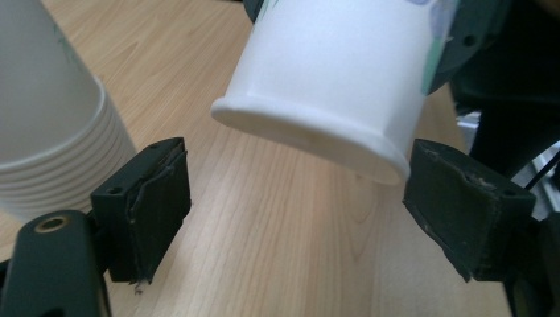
Input: What's the camera depth reading for the cup near <330, 79>? Round it. Spell it out.
Output: seven centimetres
Input: how far is the cup near <330, 79> from the spot at pixel <217, 132> in real life
Round it. Spell it out.
Output: twenty-one centimetres
Input: Work out how far the spot at pixel <108, 226> is from the camera's viewpoint. Round it. Spell it out.
Output: seven centimetres
Input: At what distance from the camera does the spot at pixel <557, 117> appear? Round it. Spell it out.
Output: twenty-nine centimetres
